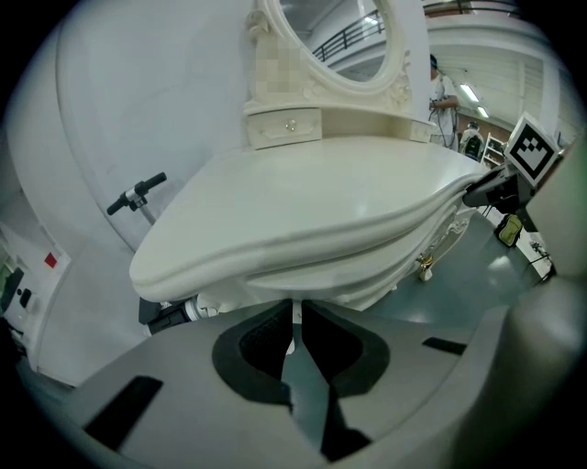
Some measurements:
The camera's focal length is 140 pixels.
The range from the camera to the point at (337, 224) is 8 cm.
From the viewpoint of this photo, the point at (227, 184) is 14 cm away.
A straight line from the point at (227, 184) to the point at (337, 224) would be 13 cm long.
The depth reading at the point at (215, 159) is 28 cm.
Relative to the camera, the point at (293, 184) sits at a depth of 13 cm.
